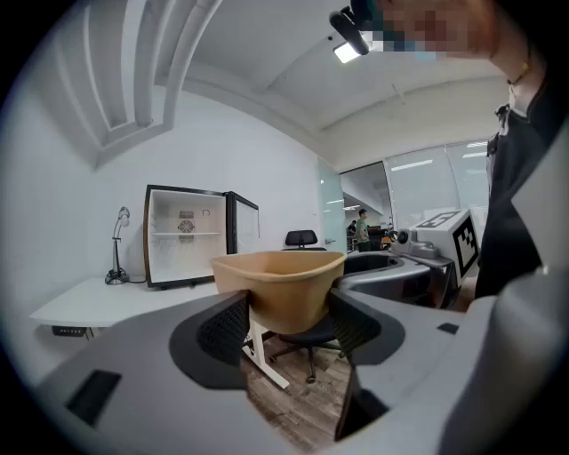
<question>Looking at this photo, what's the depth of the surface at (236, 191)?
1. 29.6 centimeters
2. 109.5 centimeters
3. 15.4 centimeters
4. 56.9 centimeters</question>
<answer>2. 109.5 centimeters</answer>
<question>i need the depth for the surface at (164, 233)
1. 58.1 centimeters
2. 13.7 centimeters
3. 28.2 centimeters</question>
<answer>1. 58.1 centimeters</answer>
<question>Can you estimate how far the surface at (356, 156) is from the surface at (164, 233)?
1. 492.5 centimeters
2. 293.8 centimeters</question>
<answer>2. 293.8 centimeters</answer>
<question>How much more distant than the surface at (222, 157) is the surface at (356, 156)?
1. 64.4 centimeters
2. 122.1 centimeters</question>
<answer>2. 122.1 centimeters</answer>
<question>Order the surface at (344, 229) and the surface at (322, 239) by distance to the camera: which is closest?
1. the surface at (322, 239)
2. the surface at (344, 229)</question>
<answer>1. the surface at (322, 239)</answer>
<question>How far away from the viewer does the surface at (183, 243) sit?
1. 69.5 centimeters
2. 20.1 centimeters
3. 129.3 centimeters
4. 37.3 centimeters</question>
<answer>1. 69.5 centimeters</answer>
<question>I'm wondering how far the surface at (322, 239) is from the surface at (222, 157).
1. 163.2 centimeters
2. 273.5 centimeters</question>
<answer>1. 163.2 centimeters</answer>
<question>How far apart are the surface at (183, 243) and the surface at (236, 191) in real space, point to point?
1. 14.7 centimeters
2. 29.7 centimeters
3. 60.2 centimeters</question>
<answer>3. 60.2 centimeters</answer>
